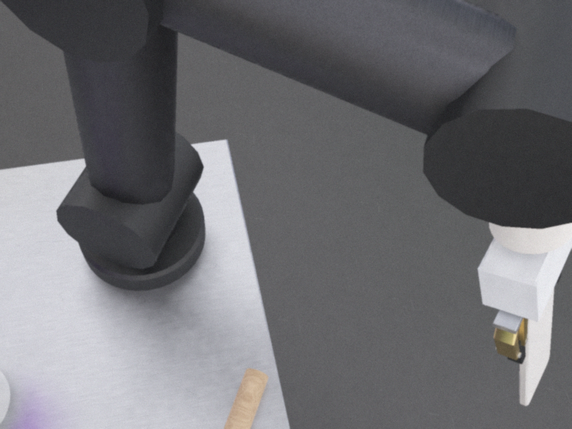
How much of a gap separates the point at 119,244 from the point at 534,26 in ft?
1.431

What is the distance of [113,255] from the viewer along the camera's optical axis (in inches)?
26.10

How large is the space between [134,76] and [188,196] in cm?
23.4

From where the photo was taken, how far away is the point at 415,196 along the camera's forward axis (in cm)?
169.4

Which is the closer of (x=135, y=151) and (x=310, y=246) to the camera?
(x=135, y=151)

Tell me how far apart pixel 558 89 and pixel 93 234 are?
46.2 centimetres

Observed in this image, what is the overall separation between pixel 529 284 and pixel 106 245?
0.411m

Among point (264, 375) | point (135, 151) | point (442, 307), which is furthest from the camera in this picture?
point (442, 307)

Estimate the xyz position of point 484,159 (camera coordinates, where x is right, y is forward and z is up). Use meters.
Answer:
(0.118, 0.372, 0.033)

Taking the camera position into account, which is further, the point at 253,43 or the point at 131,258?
the point at 131,258

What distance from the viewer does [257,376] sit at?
0.639 metres

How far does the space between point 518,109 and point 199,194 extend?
19.81 inches

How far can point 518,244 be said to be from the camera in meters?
0.464

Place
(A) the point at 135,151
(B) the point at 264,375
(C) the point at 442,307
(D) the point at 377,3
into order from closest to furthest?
1. (D) the point at 377,3
2. (A) the point at 135,151
3. (B) the point at 264,375
4. (C) the point at 442,307

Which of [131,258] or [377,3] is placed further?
[131,258]

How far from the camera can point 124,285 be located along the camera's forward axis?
2.271 feet

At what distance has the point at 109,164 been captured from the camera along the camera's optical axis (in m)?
0.543

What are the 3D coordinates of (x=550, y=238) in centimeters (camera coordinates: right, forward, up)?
(19.2, 45.3, -1.7)

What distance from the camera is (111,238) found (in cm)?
62.6

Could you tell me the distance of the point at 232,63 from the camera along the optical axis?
1905mm

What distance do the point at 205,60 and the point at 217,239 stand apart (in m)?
1.271

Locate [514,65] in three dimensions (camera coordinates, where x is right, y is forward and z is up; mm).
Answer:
(129, 353, 84)

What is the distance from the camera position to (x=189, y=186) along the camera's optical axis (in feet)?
2.171
